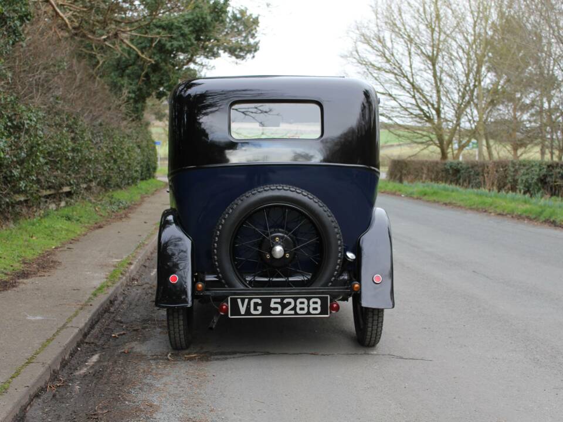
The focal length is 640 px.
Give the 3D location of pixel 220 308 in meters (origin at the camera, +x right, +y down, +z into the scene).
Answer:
(-0.48, 0.76, 5.05)

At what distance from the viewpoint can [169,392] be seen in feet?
14.1

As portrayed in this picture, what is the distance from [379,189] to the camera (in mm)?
31656

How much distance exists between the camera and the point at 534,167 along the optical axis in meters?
19.4

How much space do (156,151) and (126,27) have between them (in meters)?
16.7

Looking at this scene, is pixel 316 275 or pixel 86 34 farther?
pixel 86 34

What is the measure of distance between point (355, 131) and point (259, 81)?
3.06 feet

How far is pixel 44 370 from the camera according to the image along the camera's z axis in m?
4.34

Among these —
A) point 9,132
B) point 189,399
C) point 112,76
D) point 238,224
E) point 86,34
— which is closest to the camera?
point 189,399

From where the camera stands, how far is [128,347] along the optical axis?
538 centimetres

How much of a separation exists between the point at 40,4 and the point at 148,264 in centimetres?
778

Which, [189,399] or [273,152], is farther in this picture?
[273,152]

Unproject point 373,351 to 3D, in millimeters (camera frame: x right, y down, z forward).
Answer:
(756, 1158, 5309)

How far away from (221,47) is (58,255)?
2010 cm

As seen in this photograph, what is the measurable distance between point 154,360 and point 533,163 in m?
17.0

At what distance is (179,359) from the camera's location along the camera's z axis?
5074mm

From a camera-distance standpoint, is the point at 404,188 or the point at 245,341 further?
the point at 404,188

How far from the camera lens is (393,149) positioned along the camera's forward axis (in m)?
49.2

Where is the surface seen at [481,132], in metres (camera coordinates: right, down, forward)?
(9.40, -3.68, 30.25)

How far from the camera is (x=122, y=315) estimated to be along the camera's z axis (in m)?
6.57

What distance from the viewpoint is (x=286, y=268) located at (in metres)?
5.28

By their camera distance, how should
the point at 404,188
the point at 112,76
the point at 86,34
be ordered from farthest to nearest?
the point at 404,188
the point at 112,76
the point at 86,34

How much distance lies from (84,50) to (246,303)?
17.3 metres
